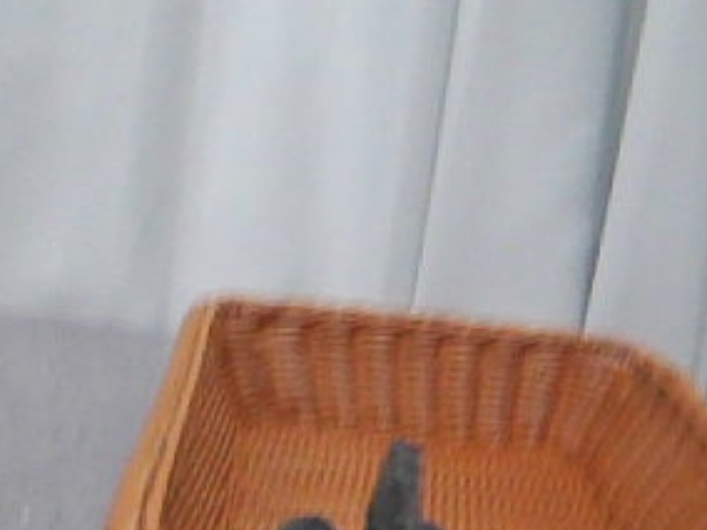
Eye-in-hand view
Question: Estimate the distance between the camera and the spot at pixel 665,230. Use mm.
Answer: Approximately 794 millimeters

Question: Measure how much further back the spot at pixel 459,85 is relative to the spot at pixel 103,449. Use mm.
Answer: Approximately 183 millimeters

Question: Could you estimate how far the spot at pixel 180,312 is from the camera, in mm?
Answer: Approximately 813 millimeters

Question: Compared to the spot at pixel 215,421, how much farther from the lens is the spot at pixel 372,284, in mm?
Answer: Approximately 271 millimeters

